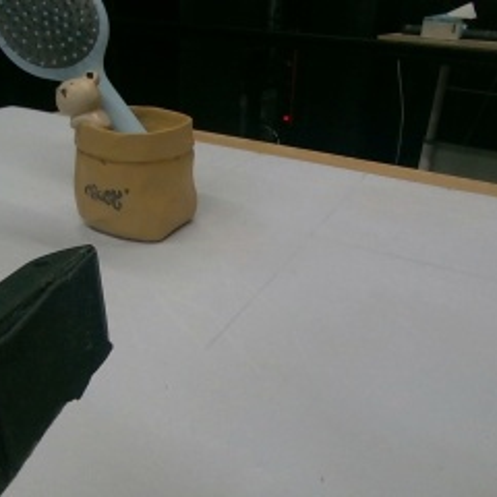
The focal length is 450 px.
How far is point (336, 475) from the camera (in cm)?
16.5
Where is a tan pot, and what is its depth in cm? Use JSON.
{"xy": [133, 168], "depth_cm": 28.4}
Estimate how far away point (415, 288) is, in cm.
27.4
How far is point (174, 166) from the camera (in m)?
0.297
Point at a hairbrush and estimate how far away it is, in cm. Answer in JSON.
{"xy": [48, 34], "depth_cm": 27.9}
